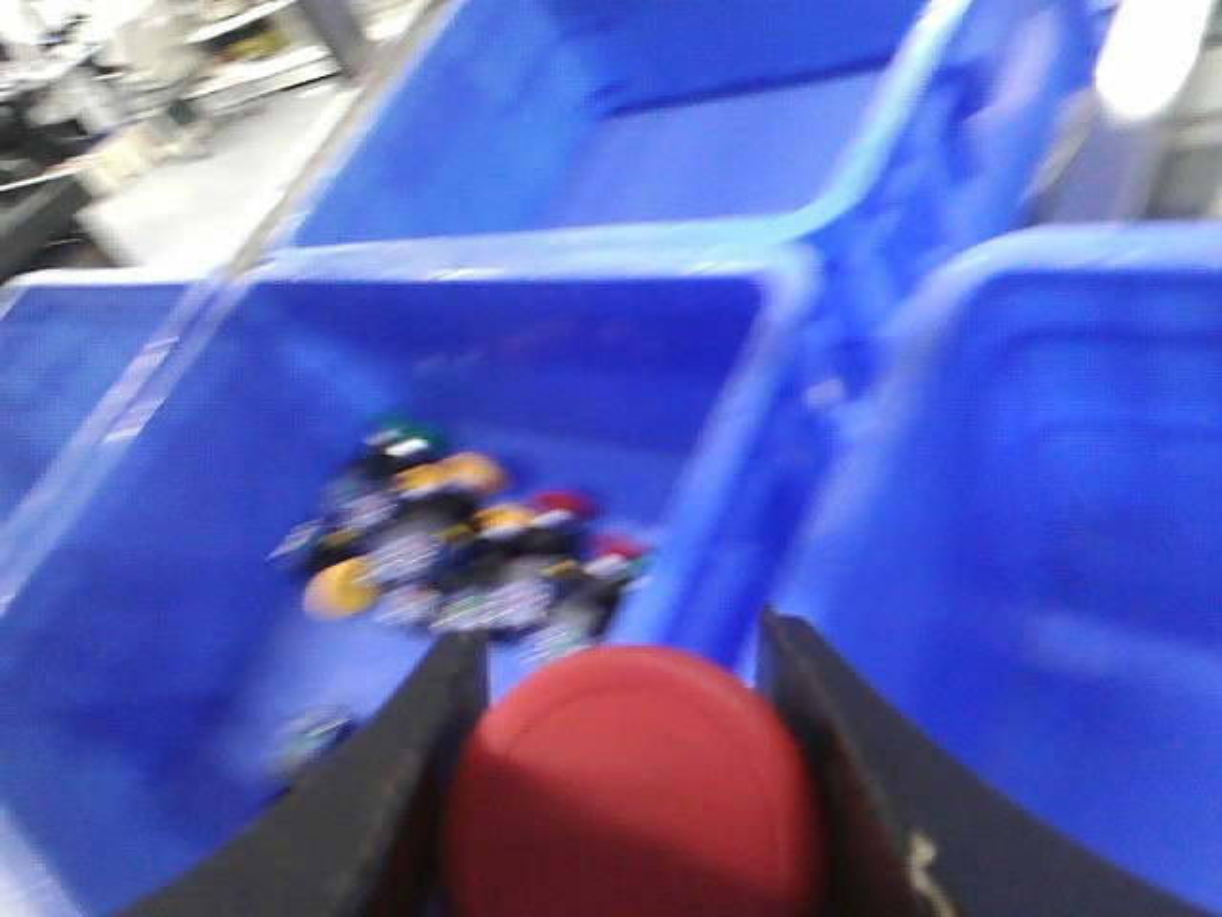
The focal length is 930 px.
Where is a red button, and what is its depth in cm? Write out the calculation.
Pixel: (634, 784)
Edge pixels: (455, 782), (810, 782)
Apparent size = 810 − 455 = 355 px
Actual size ≈ 3.4 cm
Distance from the camera = focal length × actual size / apparent size = 930 × 3.4 / 355 = 8.9 cm
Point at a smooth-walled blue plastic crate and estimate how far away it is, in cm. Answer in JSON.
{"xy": [1007, 554], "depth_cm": 35.7}
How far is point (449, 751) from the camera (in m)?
0.09
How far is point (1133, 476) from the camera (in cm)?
33.4
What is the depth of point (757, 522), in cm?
29.0
